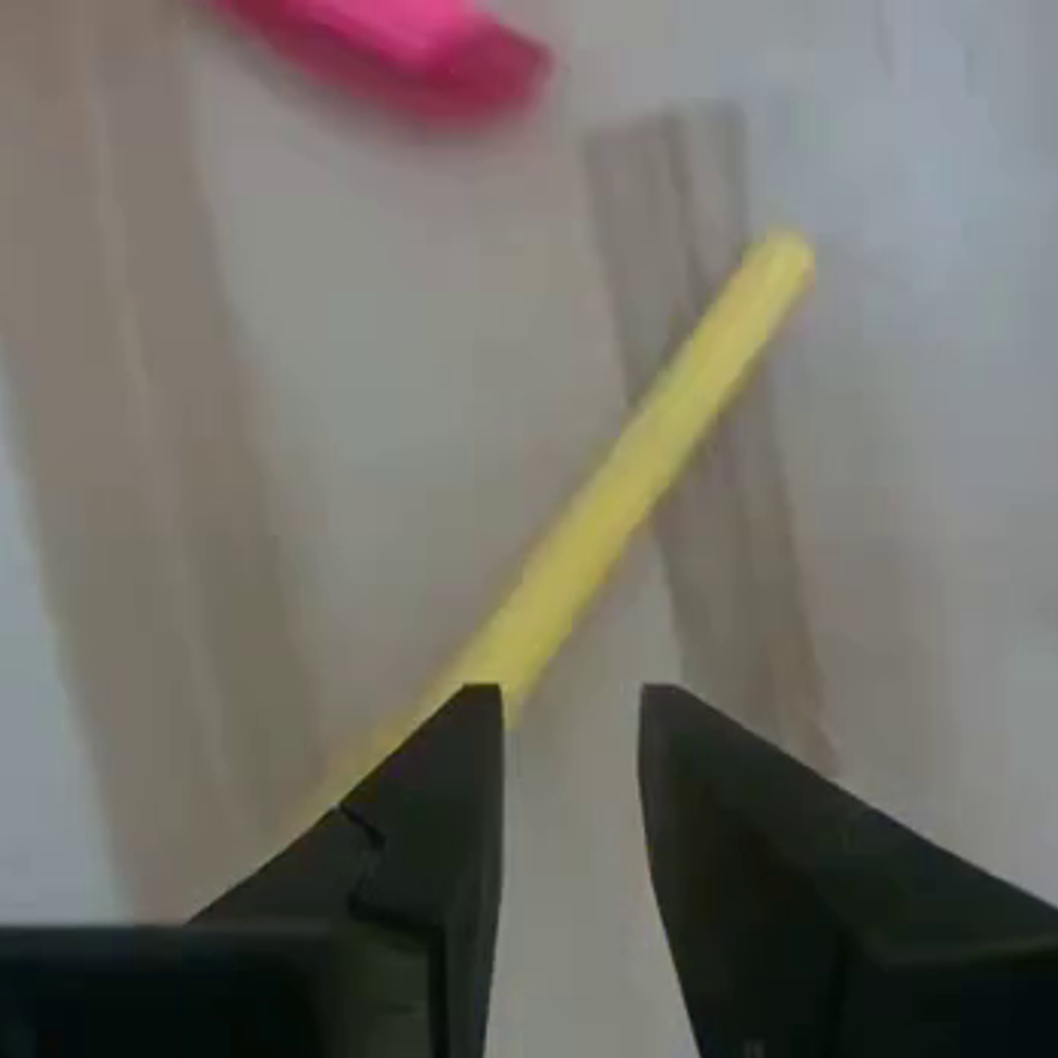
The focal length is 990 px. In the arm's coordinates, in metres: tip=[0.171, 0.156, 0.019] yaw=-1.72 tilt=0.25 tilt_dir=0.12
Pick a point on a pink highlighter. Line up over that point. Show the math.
Pink highlighter: at (424, 56)
Where the gripper would land: (565, 656)
Error right in the picture ≈ -0.020 m
Error up in the picture ≈ 0.081 m
Picture right, in the arm's axes = (cos(yaw), sin(yaw)) = (cos(-1.72), sin(-1.72)) = (-0.149, -0.989)
Picture up, in the arm's axes = (-sin(yaw), cos(yaw)) = (0.989, -0.149)
Move = error right · picture right + error up · picture up = -0.020 · (-0.149, -0.989) + 0.081 · (0.989, -0.149) = (0.083, 0.008) m
New position = tip + move = (0.171, 0.156) + (0.083, 0.008) = (0.254, 0.164) m
Distance to move = √(0.083² + 0.008²) = 0.083 m
Lined up before moving (within 0.02 m)? 0.083 ≥ 0.02, so no
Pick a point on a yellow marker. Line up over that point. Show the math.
Yellow marker: at (506, 658)
Where the gripper would land: (565, 656)
Error right in the picture ≈ -0.009 m
Error up in the picture ≈ 0.001 m
Picture right, in the arm's axes = (cos(yaw), sin(yaw)) = (cos(-1.72), sin(-1.72)) = (-0.149, -0.989)
Picture up, in the arm's axes = (-sin(yaw), cos(yaw)) = (0.989, -0.149)
Move = error right · picture right + error up · picture up = -0.009 · (-0.149, -0.989) + 0.001 · (0.989, -0.149) = (0.002, 0.009) m
New position = tip + move = (0.171, 0.156) + (0.002, 0.009) = (0.173, 0.165) m
Distance to move = √(0.002² + 0.009²) = 0.009 m
Lined up before moving (within 0.02 m)? 0.009 < 0.02, so yes
